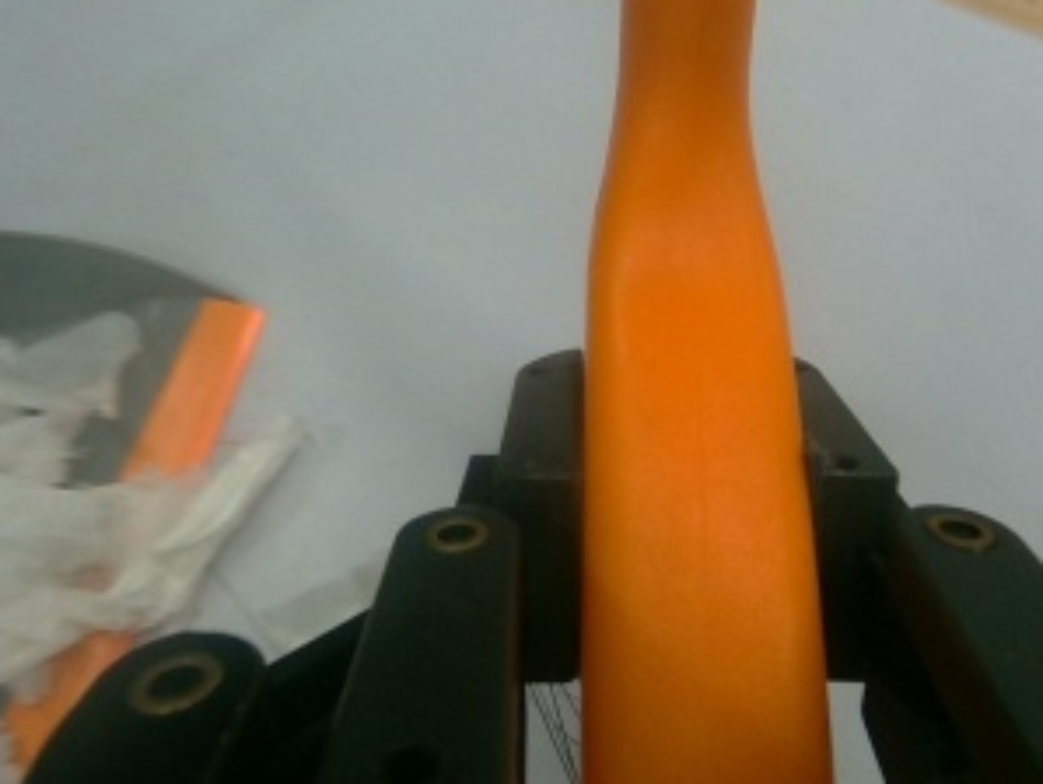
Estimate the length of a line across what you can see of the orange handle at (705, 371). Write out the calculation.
Physical span ≈ 2.3 cm
Edges: (589, 371), (792, 371)
Span in pixels = 792 - 589 = 203 px
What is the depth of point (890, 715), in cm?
7.3
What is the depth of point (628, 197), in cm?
9.4
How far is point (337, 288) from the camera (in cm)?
22.3
